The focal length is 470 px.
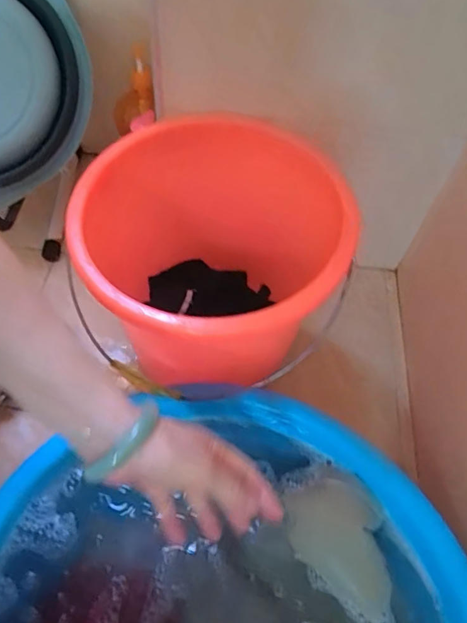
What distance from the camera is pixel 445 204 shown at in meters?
0.70

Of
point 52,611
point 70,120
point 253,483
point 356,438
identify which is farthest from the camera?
point 70,120

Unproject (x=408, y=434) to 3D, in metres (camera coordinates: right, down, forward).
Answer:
(0.241, 0.168, 0.689)

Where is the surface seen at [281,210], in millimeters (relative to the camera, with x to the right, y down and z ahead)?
(62, -136, 620)

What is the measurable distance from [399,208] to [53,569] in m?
0.67

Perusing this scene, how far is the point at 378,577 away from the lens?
1.550 ft

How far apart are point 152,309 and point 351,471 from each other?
28.1 cm

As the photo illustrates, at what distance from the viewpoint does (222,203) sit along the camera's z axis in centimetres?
65.1

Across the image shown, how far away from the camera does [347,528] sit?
0.49 metres

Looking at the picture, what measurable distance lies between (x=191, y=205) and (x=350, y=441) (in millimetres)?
375

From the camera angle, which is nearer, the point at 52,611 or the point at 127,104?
the point at 52,611

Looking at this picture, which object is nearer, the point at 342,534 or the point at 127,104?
the point at 342,534

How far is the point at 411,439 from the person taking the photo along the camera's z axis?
2.240ft

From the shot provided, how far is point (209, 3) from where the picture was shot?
0.55 meters

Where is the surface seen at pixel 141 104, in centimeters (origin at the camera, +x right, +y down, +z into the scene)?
(-15.7, -35.3, 76.5)

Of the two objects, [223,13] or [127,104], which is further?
[127,104]

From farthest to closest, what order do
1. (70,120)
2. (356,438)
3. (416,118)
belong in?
(70,120)
(416,118)
(356,438)

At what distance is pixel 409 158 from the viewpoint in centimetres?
67.7

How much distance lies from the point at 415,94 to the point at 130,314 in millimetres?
437

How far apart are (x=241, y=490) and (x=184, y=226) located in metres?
0.44

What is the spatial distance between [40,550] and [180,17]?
643 millimetres

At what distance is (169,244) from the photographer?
29.06 inches

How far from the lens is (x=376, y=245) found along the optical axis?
0.83 metres
